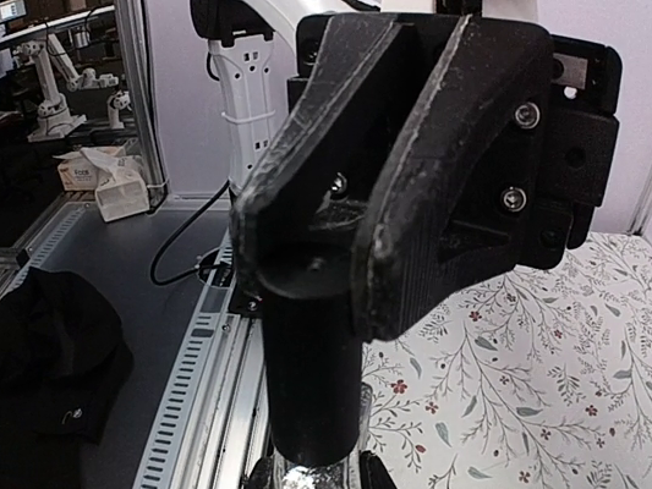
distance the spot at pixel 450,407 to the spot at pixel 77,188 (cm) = 86.0
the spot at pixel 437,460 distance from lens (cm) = 37.9
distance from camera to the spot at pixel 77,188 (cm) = 82.0
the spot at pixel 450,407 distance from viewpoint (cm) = 43.0
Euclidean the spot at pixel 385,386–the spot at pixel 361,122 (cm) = 43.1
